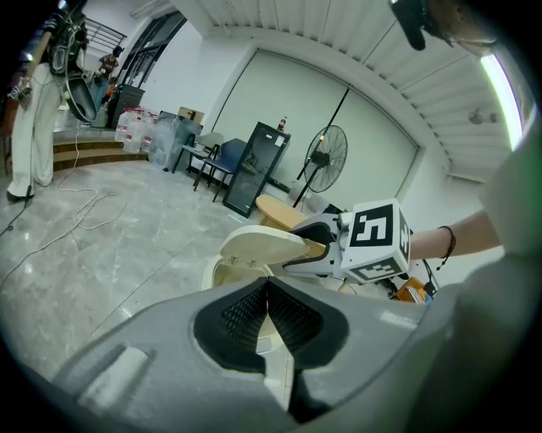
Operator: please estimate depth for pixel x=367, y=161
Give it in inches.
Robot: 68.5 inches
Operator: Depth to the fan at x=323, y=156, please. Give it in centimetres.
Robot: 131.9 centimetres
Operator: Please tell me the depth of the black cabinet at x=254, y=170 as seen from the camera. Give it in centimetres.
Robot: 135.7 centimetres
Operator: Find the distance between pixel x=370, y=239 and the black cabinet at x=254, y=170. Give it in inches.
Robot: 53.8 inches
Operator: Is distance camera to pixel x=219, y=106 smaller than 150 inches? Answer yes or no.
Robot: yes
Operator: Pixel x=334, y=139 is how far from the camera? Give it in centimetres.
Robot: 123.3 centimetres
